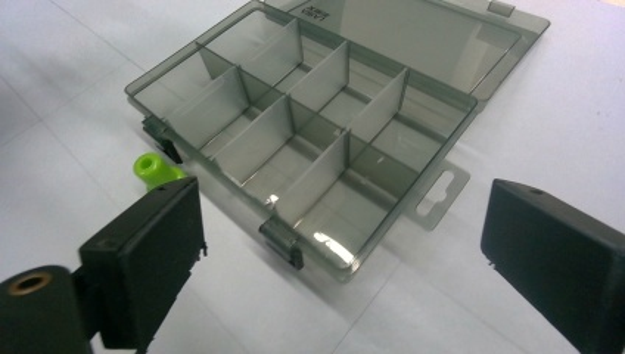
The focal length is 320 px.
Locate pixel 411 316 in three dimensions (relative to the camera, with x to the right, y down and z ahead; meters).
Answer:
(0.054, 0.075, 0.171)

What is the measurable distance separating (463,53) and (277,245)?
22.3cm

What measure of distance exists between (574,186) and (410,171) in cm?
11.6

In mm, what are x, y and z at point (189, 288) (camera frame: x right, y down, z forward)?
(-73, 66, 190)

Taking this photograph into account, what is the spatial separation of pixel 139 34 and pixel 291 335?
1.060 ft

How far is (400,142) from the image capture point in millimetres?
226

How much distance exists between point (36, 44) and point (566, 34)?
1.661 ft

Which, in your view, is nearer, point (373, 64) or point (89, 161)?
point (373, 64)

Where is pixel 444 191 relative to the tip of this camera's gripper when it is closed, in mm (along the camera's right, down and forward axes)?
(61, 1, 55)

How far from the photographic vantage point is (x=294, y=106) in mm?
206

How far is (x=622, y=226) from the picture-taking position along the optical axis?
0.183m

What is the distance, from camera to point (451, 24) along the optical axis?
0.937ft

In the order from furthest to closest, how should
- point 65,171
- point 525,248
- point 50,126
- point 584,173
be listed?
point 50,126 > point 65,171 > point 584,173 > point 525,248

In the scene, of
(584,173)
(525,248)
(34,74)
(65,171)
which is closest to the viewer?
(525,248)

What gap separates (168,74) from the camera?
23.8cm

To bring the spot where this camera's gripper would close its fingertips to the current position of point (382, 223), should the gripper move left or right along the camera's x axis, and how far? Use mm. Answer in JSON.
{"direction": "right", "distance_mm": 25}

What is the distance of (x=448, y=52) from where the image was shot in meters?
0.269

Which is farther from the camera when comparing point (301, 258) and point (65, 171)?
point (65, 171)

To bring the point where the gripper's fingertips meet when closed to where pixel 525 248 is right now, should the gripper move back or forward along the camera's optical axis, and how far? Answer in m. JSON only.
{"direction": "back", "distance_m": 0.036}

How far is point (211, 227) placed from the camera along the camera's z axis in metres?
0.209

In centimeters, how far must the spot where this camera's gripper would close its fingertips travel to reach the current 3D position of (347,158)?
9.4

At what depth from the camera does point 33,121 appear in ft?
0.907

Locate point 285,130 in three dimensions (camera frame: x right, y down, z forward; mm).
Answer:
(-19, -32, 224)

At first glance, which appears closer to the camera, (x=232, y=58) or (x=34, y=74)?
(x=232, y=58)

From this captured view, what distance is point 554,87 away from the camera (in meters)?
0.239

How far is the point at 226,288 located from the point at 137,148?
0.451 feet

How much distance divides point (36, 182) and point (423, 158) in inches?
11.33
